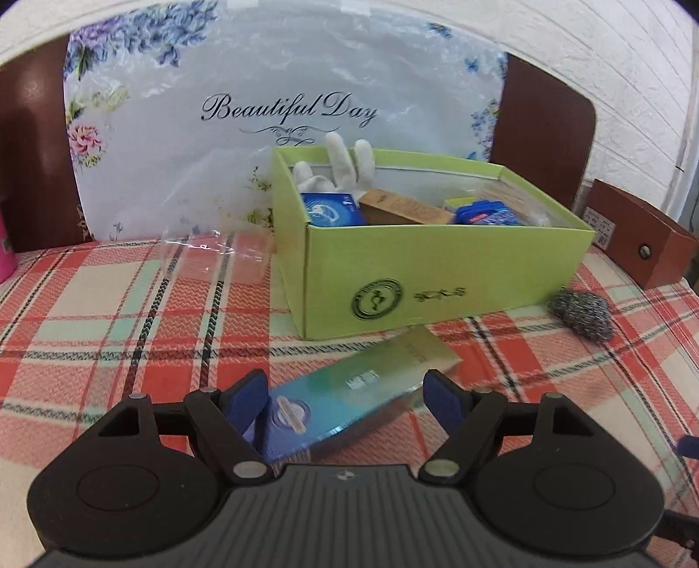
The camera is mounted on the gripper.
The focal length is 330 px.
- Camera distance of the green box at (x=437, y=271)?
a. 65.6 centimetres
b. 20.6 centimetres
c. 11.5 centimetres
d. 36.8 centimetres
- b
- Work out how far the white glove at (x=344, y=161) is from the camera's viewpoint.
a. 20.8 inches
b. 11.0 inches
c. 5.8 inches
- b
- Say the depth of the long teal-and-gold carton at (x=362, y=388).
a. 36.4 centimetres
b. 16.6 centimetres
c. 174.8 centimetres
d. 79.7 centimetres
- b
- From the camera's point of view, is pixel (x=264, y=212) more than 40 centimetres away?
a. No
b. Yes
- a
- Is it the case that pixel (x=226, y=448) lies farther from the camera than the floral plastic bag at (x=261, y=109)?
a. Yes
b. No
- b
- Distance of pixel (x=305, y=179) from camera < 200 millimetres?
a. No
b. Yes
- a
